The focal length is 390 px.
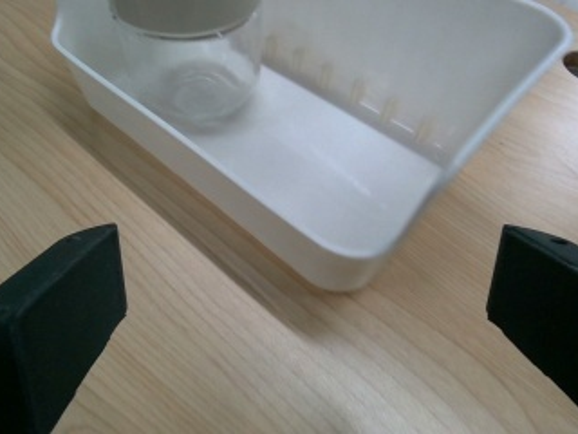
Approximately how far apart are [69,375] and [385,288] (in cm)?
15.3

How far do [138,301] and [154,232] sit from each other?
3.8 cm

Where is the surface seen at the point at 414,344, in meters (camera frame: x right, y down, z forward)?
(0.056, 0.057, 0.179)

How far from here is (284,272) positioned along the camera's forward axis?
195 millimetres

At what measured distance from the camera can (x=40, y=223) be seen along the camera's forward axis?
201 mm

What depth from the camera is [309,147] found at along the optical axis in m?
0.24

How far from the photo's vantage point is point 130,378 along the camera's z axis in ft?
0.53

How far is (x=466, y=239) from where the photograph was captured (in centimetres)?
21.5

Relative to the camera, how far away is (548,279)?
79 mm

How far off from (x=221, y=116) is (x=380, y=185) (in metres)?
0.10

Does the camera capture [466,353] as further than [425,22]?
No

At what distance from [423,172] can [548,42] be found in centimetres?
8.5

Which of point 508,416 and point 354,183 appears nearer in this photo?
point 508,416

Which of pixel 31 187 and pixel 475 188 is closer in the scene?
pixel 31 187

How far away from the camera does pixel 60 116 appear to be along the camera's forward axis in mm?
248

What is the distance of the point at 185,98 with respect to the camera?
21.7 centimetres

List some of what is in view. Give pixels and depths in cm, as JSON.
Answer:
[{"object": "tray", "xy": [394, 208], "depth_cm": 22.2}, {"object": "jar", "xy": [186, 64], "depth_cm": 19.7}]

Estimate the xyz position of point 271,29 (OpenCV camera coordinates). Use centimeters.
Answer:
(-1.2, -13.2, 27.7)
